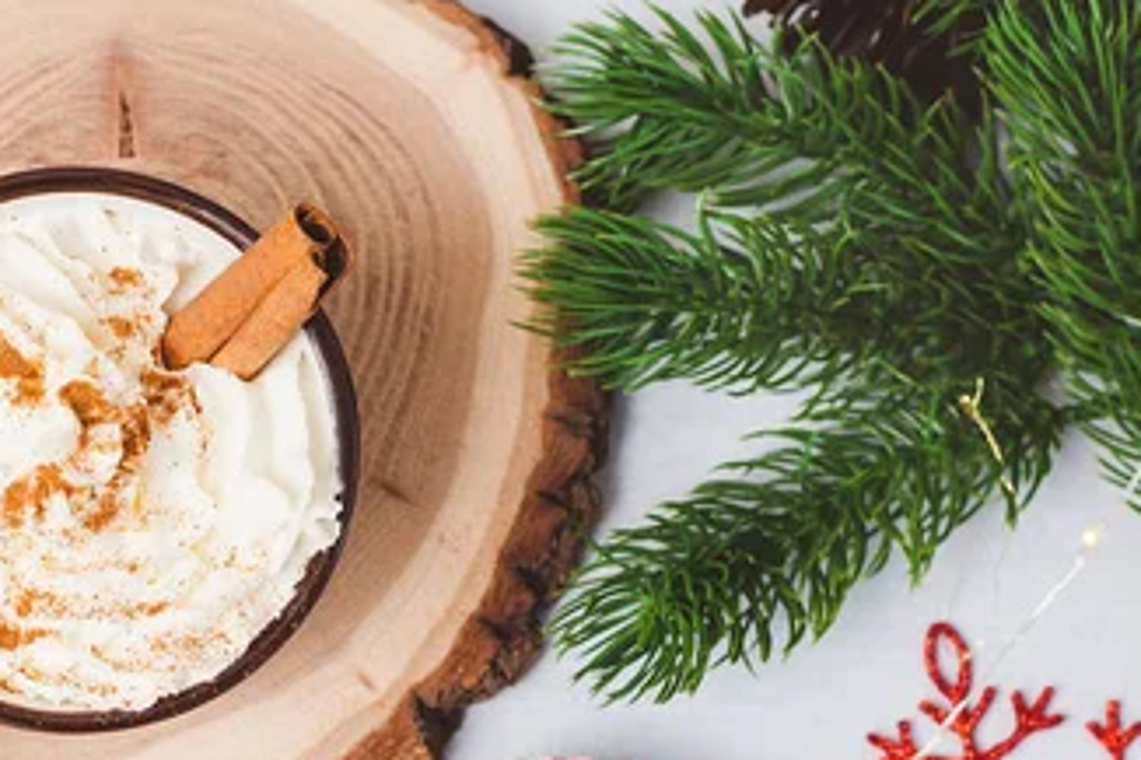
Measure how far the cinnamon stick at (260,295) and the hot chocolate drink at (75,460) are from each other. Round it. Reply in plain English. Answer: It comes to 4 cm.
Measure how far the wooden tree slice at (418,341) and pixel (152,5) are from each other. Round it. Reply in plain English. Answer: It comes to 8 cm.
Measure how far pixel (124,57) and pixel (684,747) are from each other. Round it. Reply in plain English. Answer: It comes to 17 cm.
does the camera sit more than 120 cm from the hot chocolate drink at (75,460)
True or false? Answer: false
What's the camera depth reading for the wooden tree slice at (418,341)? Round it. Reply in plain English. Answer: Somewhere near 58 cm.
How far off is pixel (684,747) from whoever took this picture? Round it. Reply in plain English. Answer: Maybe 60 cm.
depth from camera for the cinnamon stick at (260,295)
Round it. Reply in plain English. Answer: The camera is 52 cm from the cinnamon stick at (260,295).
